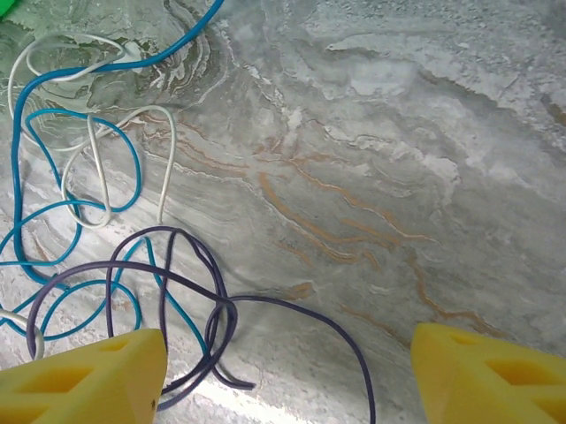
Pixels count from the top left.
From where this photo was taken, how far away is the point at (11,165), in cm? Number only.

18.6

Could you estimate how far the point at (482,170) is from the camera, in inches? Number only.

4.6

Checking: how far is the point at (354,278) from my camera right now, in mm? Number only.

126

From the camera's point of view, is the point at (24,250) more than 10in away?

Nope.

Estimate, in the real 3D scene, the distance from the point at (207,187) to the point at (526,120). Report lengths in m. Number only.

0.123

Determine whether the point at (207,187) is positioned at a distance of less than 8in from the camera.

Yep.

